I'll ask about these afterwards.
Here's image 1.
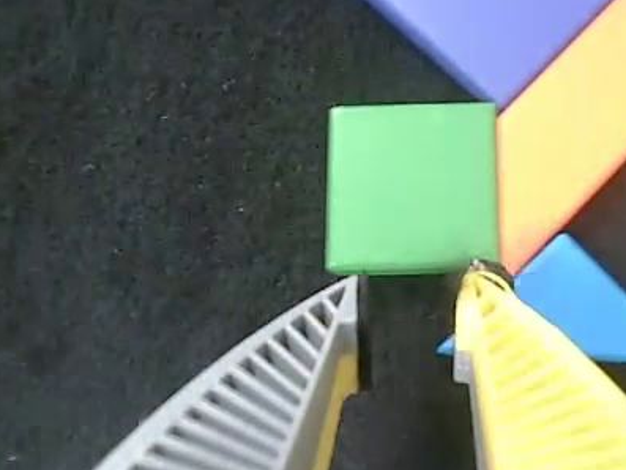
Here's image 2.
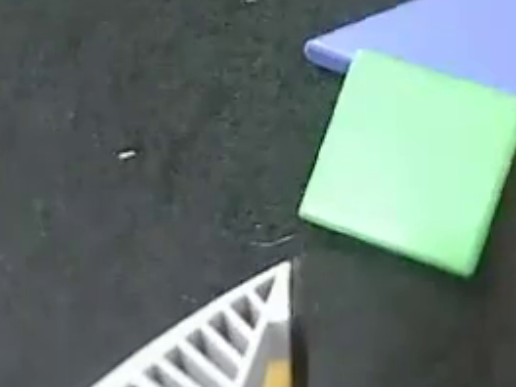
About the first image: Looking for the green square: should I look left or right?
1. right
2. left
1
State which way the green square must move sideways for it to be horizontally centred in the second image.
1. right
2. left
2
